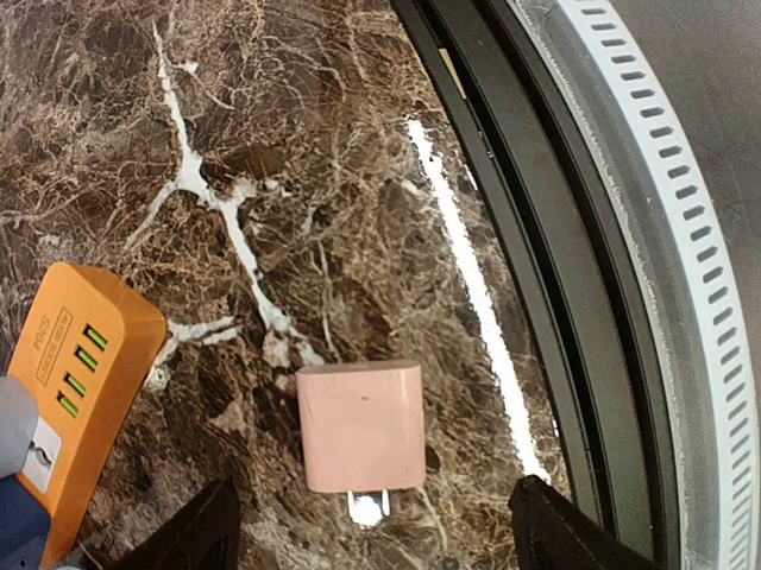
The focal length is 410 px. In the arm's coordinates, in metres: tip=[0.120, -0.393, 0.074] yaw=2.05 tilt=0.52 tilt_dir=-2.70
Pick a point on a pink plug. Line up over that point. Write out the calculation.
Pink plug: pixel (363, 432)
Spot straight below the gripper: (377, 461)
Error right in the picture ≈ -0.005 m
Error up in the picture ≈ 0.010 m
Picture right, in the arm's axes = (cos(yaw), sin(yaw)) = (cos(2.05), sin(2.05)) = (-0.461, 0.887)
Picture up, in the arm's axes = (-sin(yaw), cos(yaw)) = (-0.887, -0.461)
Move = error right · picture right + error up · picture up = -0.005 · (-0.461, 0.887) + 0.010 · (-0.887, -0.461) = (-0.007, -0.009) m
Goal = tip + move = (0.120, -0.393) + (-0.007, -0.009) = (0.113, -0.402) m
Distance to move = √((-0.007)² + (-0.009)²) = 0.011 m
Already lined up (within 0.02 m)? 0.011 < 0.02, so yes
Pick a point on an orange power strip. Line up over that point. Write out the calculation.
Orange power strip: pixel (90, 341)
Spot straight below the gripper: (377, 461)
Error right in the picture ≈ -0.104 m
Error up in the picture ≈ 0.039 m
Picture right, in the arm's axes = (cos(yaw), sin(yaw)) = (cos(2.05), sin(2.05)) = (-0.461, 0.887)
Picture up, in the arm's axes = (-sin(yaw), cos(yaw)) = (-0.887, -0.461)
Move = error right · picture right + error up · picture up = -0.104 · (-0.461, 0.887) + 0.039 · (-0.887, -0.461) = (0.013, -0.110) m
Goal = tip + move = (0.120, -0.393) + (0.013, -0.110) = (0.133, -0.503) m
Distance to move = √(0.013² + (-0.110)²) = 0.111 m
Already lined up (within 0.02 m)? 0.111 ≥ 0.02, so no
